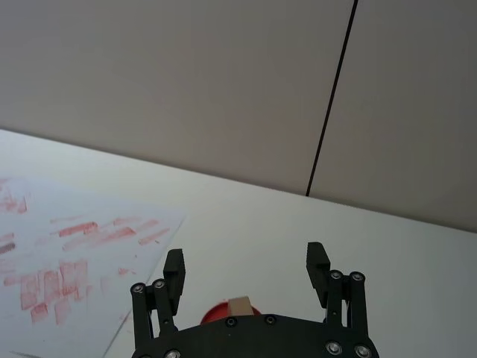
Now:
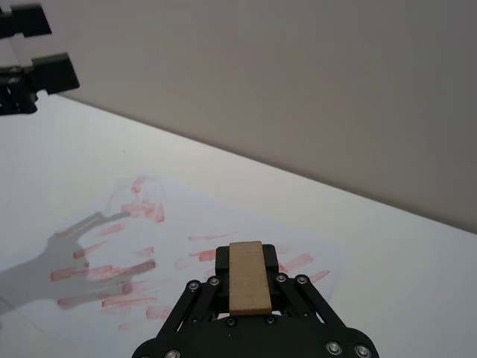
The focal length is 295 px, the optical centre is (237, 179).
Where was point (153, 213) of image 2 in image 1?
[15, 207]
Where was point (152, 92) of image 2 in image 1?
[12, 100]
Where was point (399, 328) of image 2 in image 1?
[215, 256]
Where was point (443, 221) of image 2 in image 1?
[262, 185]
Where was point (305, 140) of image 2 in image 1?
[156, 134]
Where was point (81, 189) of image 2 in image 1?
out of view
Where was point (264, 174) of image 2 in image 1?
[126, 166]
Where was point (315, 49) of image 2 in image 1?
[148, 60]
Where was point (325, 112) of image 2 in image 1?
[166, 110]
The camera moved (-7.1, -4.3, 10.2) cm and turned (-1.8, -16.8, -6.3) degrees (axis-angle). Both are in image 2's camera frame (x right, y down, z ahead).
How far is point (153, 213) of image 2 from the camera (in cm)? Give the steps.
Match in image 1: (15, 207)
Lens distortion: small
With the camera's turn undone = (15, 207) rotated by (1.8, 16.8, 6.3) degrees = (128, 178)
Shift in y = 178 - 213 = -35 px
Pixels from centre = 178 - 179 = -1 px
Depth = (focal length · move down - pixels from centre · move ahead) / shift = (295 · (-4.3) - (-1) · 10.2) / (-35) = (-1268.5 - (-10.2)) / (-35) = -1258.3 / (-35) = 36.0 cm
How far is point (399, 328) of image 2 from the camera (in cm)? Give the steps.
Match in image 1: (215, 256)
Lens distortion: small
With the camera's turn undone = (215, 256) rotated by (1.8, 16.8, 6.3) degrees = (294, 249)
Shift in x = 294 - 399 = -105 px
Pixels from centre = 294 - 237 = 57 px
Depth = (focal length · move right - pixels from centre · move ahead) / shift = (295 · (-7.1) - 57 · 10.2) / (-105) = (-2094.5 - 581.4) / (-105) = -2675.9 / (-105) = 25.5 cm
